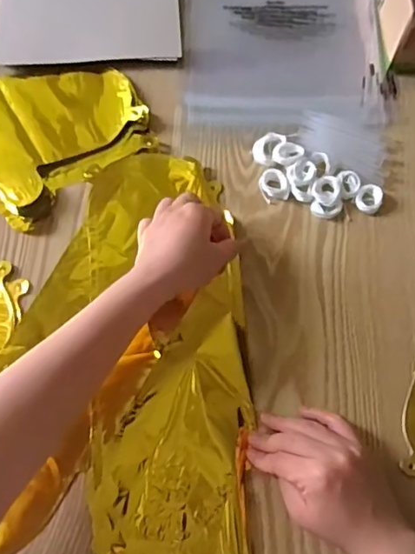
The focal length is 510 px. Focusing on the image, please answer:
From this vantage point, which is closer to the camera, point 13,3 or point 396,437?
point 396,437

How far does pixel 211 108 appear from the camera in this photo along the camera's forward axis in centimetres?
56.3

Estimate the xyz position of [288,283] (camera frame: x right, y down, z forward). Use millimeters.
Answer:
(76, 9, 480)

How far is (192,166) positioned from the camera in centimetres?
51.9

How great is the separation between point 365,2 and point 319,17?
0.056m

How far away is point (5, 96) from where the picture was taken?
0.563 m

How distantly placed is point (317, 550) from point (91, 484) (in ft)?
0.627

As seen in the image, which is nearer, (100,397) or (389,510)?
(389,510)

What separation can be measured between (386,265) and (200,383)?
210 millimetres

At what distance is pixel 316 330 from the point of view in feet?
1.511

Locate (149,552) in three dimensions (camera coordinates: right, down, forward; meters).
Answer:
(-0.046, 0.219, 0.381)

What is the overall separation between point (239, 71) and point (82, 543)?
1.601 ft

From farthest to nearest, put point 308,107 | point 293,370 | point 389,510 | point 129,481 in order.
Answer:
point 308,107 > point 293,370 > point 129,481 > point 389,510

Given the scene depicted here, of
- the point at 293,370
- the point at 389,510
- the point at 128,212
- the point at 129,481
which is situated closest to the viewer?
the point at 389,510

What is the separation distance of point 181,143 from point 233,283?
165mm

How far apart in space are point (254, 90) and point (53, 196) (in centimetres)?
23.8

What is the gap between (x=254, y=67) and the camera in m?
0.583

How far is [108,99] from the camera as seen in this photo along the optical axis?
55.5 centimetres

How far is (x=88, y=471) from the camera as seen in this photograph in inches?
16.15

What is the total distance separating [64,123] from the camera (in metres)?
0.545

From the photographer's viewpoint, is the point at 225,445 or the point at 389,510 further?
the point at 225,445

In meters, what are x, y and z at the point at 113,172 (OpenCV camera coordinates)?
(-0.093, -0.099, 0.526)

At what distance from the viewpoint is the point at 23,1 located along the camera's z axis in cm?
61.3
